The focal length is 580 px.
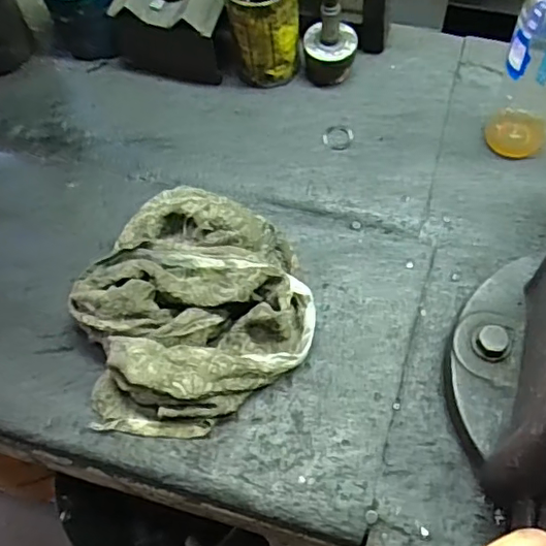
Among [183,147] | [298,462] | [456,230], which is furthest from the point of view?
[183,147]

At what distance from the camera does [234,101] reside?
0.678m

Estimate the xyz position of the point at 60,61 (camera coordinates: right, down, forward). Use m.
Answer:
(-0.258, -0.257, 0.730)

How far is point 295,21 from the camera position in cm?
62.9

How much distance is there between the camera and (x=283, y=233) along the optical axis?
592 mm

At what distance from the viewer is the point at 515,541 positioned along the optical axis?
0.204m

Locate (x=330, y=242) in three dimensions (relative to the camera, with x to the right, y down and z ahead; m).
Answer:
(0.058, -0.031, 0.586)

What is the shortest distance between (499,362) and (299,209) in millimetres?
251

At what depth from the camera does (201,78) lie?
2.257ft

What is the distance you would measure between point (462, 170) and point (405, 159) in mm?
62

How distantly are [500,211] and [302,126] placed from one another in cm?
22.9

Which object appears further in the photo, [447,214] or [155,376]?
[447,214]

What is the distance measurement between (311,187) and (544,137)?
10.09 inches

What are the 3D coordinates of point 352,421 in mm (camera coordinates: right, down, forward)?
(68, 127, 492)

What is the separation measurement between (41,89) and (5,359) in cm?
33.2

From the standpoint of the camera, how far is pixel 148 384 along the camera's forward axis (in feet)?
1.578

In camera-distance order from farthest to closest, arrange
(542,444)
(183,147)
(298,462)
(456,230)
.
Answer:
(183,147) → (456,230) → (298,462) → (542,444)

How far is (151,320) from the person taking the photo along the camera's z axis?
1.656 ft

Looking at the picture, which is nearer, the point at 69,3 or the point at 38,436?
the point at 38,436

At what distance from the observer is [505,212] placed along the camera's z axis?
0.585 m

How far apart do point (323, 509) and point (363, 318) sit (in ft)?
0.563

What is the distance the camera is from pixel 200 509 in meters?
0.514

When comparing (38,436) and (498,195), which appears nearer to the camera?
(38,436)
